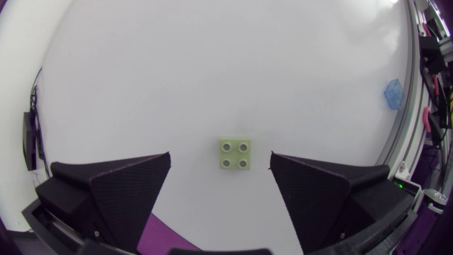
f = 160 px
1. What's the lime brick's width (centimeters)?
3.0 cm
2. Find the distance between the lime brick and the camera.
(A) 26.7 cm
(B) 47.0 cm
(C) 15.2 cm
(C)
